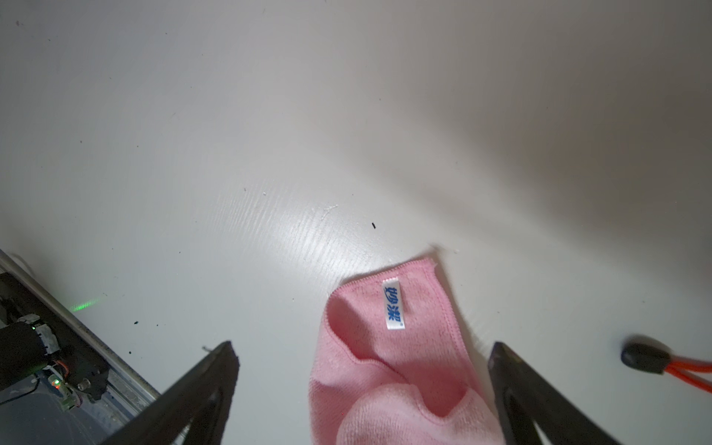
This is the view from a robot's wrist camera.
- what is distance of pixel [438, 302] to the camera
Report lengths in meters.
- 0.161 m
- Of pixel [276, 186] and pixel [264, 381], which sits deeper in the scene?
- pixel [264, 381]
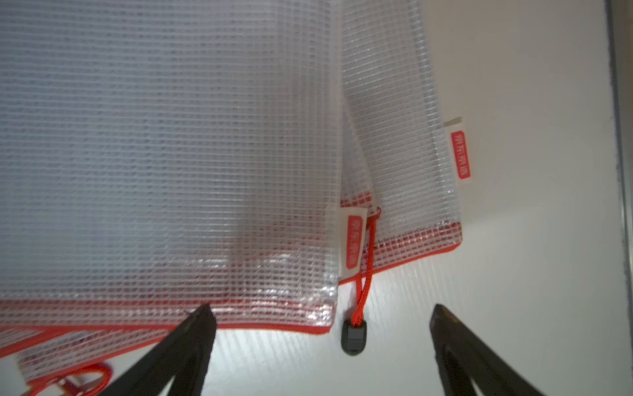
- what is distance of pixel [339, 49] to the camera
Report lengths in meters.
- 0.104 m
